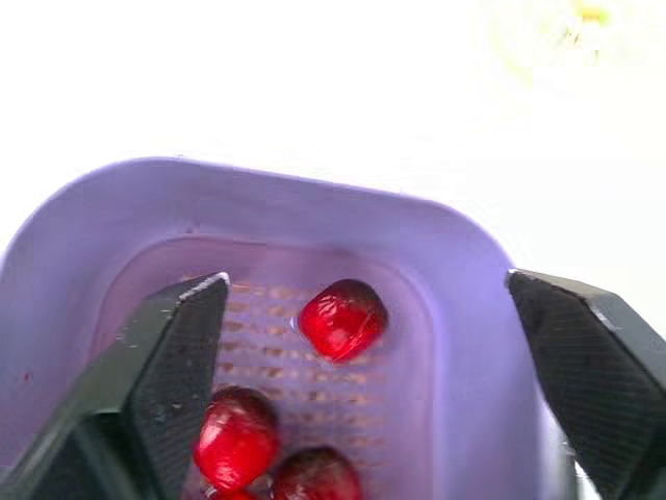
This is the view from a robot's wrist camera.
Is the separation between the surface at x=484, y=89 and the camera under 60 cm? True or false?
true
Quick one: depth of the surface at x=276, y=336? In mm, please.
162 mm
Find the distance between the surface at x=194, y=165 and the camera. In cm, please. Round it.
11 cm
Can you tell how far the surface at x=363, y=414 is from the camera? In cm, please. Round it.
16 cm
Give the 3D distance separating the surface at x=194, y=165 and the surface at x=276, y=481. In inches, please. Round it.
5 in
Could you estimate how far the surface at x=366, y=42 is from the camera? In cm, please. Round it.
23 cm
